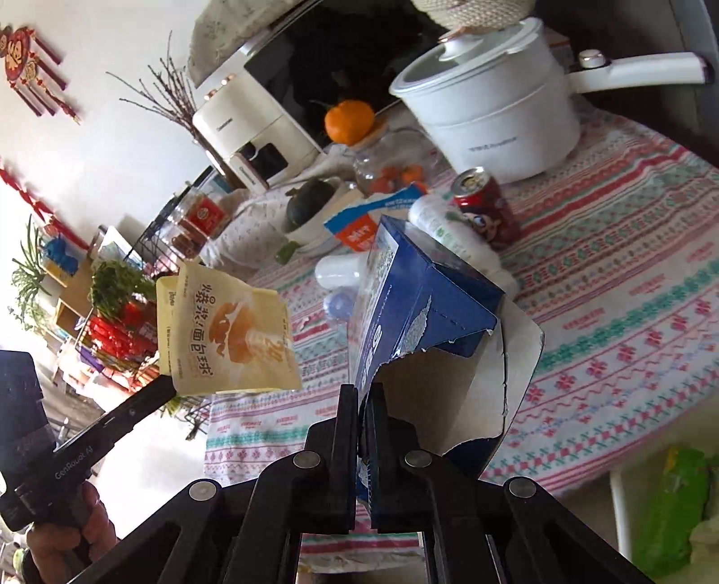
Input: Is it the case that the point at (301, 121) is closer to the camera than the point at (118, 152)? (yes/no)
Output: Yes.
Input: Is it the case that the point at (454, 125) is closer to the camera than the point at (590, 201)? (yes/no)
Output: No.
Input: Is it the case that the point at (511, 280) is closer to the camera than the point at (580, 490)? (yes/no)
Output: No.
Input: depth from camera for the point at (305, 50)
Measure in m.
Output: 0.418m.
